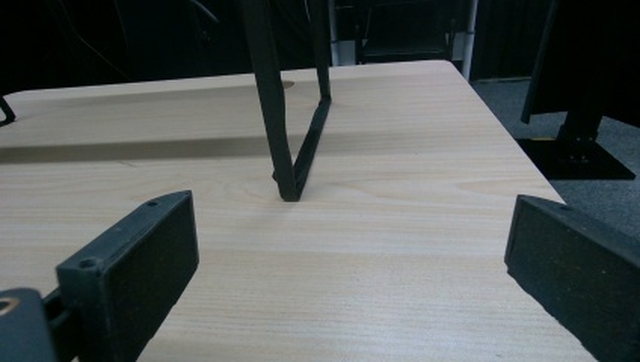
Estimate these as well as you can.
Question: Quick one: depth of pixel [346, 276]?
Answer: roughly 17 centimetres

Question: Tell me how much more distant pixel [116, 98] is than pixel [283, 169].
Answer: roughly 30 centimetres

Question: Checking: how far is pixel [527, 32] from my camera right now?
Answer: roughly 196 centimetres

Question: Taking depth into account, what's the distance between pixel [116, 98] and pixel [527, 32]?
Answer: roughly 227 centimetres

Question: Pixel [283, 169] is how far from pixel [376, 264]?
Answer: roughly 8 centimetres

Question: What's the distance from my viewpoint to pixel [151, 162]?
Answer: roughly 30 centimetres

